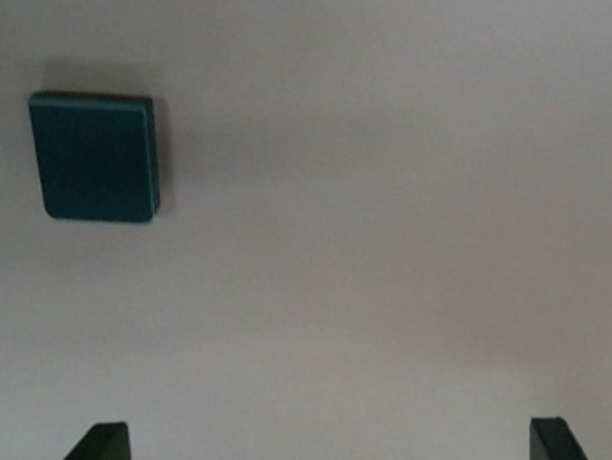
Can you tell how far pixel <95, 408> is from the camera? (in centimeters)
55.9 cm

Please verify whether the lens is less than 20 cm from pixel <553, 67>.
no

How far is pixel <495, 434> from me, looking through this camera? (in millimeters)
540 mm

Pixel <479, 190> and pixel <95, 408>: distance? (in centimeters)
34.4 cm

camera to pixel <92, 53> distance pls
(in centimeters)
41.8 cm

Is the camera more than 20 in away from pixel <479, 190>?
no

